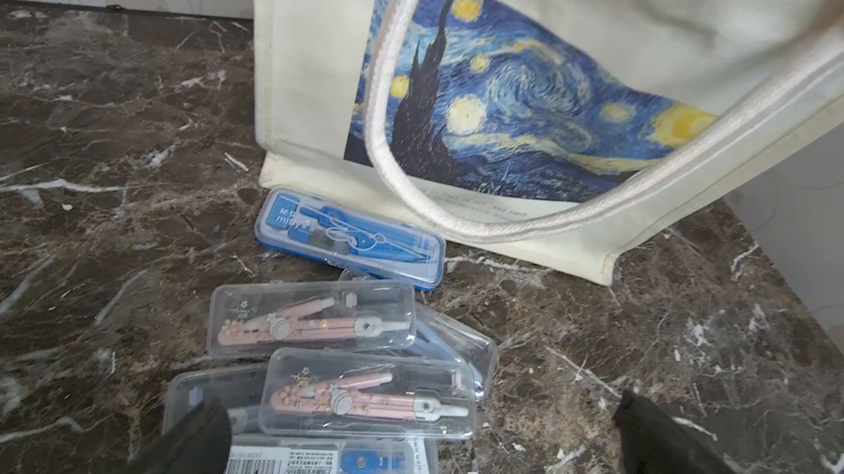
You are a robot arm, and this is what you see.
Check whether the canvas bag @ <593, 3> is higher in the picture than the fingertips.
Yes.

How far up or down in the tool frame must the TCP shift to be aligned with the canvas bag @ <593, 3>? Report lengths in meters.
Move 0.082 m up.

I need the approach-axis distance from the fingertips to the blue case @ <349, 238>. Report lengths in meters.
Roughly 0.216 m.

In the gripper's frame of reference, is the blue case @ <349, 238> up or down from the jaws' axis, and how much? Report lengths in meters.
Go 0.087 m down.

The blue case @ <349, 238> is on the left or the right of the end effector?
Going by the photo, left.

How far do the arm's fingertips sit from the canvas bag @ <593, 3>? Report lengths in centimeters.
Roughly 18.9 cm.

